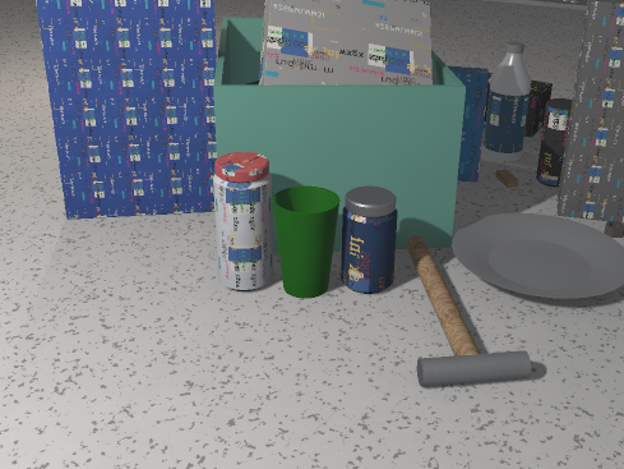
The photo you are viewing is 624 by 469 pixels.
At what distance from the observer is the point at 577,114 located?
40.29 inches

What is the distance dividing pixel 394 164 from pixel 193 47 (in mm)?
301

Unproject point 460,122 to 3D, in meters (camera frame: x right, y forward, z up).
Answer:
(0.183, 0.927, 0.139)

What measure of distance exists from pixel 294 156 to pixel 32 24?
4.965ft

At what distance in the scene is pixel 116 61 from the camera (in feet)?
3.243

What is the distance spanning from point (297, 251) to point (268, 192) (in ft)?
0.242

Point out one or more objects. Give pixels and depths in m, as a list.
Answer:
- plate (542, 256): 0.977 m
- hammer (458, 335): 0.782 m
- bottle (507, 106): 1.247 m
- box (132, 95): 1.010 m

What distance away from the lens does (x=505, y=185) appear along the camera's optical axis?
1.192m

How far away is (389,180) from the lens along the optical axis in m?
0.956

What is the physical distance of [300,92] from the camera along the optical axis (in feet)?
2.941

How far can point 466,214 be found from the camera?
3.608 ft

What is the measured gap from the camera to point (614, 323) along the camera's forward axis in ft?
2.764

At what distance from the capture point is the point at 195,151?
1.056 m

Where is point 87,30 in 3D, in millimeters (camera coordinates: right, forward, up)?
(-276, 966, 253)

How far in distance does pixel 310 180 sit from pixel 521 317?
0.303 metres
